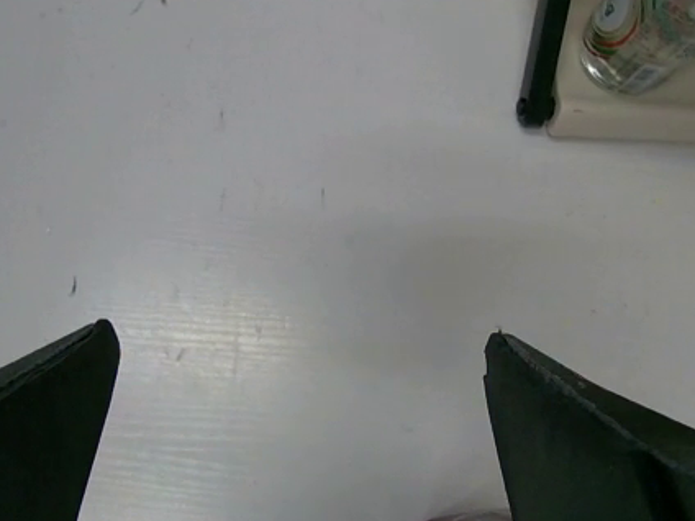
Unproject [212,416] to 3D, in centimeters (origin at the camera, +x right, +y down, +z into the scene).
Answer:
(-8.1, 9.3, 37.9)

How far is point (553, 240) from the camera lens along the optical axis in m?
0.423

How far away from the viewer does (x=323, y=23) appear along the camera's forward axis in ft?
1.467

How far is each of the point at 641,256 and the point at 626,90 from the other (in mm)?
107

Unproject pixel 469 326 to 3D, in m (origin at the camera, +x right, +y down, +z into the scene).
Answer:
(0.076, 0.042, 0.405)

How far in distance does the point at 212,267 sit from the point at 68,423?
28.4 cm

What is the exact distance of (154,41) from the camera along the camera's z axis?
434 millimetres

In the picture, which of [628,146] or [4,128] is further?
[628,146]

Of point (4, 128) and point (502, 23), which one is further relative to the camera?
point (502, 23)

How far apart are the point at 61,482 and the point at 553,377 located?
0.092 metres

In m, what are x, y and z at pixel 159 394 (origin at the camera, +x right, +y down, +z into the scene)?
(-0.113, 0.080, 0.380)

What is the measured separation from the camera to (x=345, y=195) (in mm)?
419

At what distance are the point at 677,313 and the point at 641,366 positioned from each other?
0.044 metres

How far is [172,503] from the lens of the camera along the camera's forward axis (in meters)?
0.366

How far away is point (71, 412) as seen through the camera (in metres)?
0.121

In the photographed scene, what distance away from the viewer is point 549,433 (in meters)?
0.107

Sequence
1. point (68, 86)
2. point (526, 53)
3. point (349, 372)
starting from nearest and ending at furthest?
point (349, 372)
point (68, 86)
point (526, 53)

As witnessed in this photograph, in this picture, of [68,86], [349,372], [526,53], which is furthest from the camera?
[526,53]

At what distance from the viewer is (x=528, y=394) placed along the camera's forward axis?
0.119 meters

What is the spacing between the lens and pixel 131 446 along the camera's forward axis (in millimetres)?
372

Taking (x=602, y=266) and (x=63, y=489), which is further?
(x=602, y=266)

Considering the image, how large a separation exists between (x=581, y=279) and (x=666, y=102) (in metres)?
0.129

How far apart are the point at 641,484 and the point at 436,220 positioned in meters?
0.348
